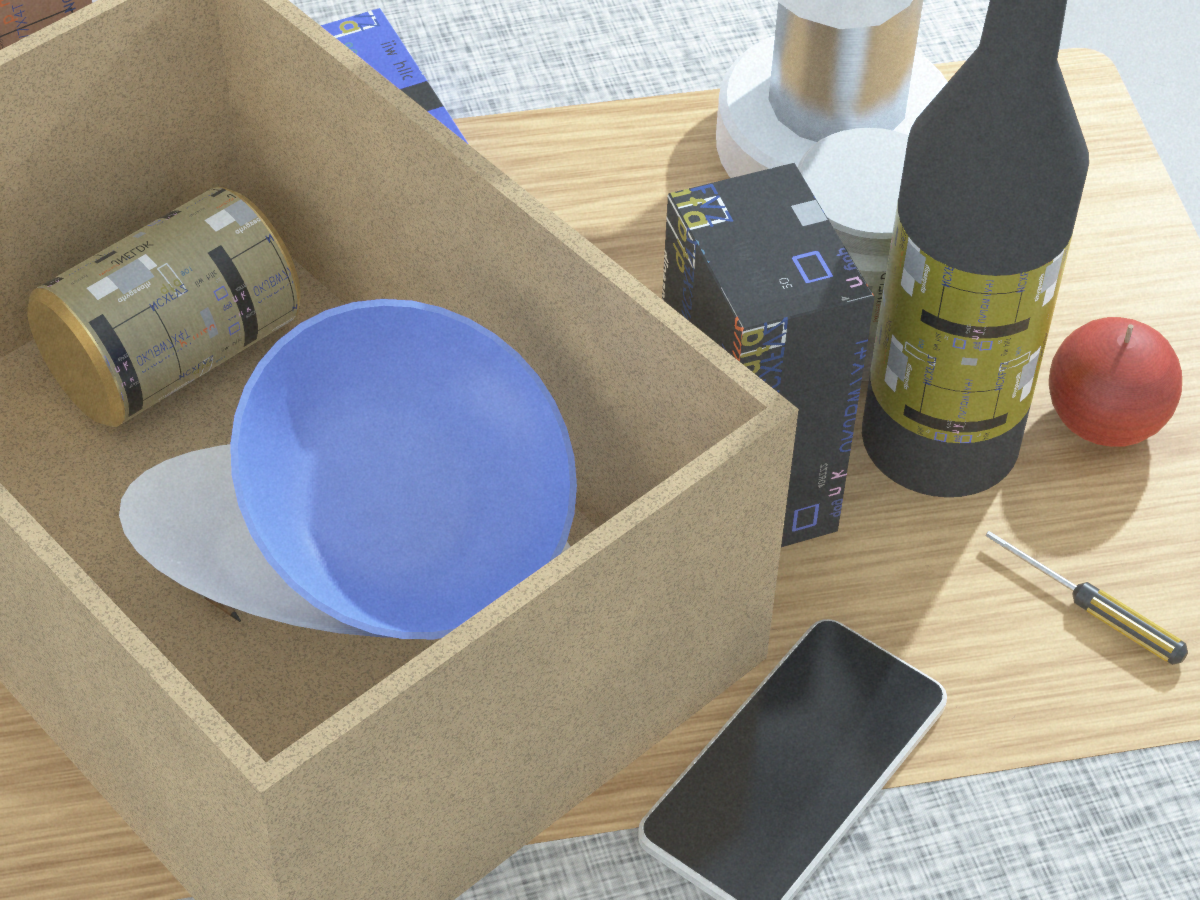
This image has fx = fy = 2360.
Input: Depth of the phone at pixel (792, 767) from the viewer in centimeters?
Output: around 100.3 cm
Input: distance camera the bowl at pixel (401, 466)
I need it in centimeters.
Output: around 98.9 cm
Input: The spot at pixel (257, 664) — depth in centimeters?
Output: around 103.8 cm
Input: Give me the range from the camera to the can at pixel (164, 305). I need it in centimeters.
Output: around 108.5 cm
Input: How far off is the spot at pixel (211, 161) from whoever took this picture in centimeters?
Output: around 117.1 cm
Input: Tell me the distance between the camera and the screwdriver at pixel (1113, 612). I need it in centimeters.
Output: around 105.4 cm
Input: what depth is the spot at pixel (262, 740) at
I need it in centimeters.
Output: around 101.3 cm
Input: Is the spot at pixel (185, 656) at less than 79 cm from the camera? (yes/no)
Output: no
